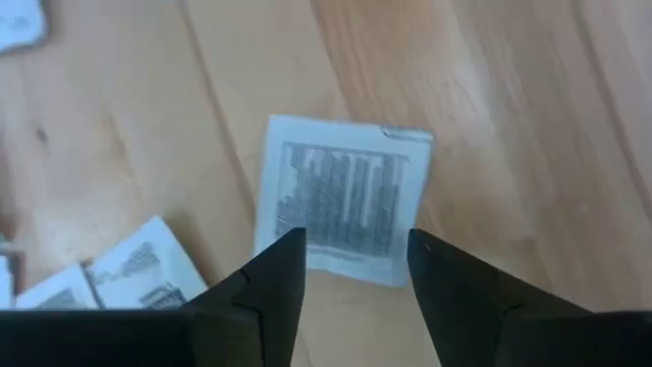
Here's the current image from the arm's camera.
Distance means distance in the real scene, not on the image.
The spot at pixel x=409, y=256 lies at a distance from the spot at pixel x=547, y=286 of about 4.9 cm.
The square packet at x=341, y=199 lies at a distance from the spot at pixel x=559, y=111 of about 7.7 cm.
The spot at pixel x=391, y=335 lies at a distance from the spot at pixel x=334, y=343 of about 2.1 cm.
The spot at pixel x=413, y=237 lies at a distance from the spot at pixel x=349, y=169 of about 3.2 cm.
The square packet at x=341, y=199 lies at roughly 11.8 cm from the camera.
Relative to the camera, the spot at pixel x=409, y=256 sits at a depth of 10.5 cm.
